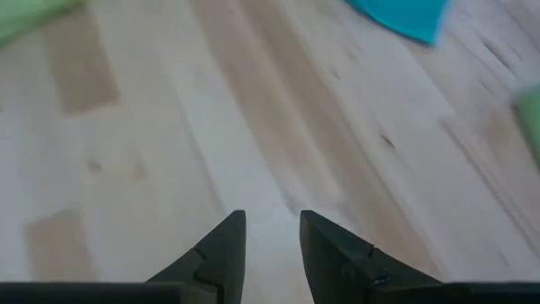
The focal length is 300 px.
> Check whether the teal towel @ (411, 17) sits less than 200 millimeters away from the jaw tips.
no
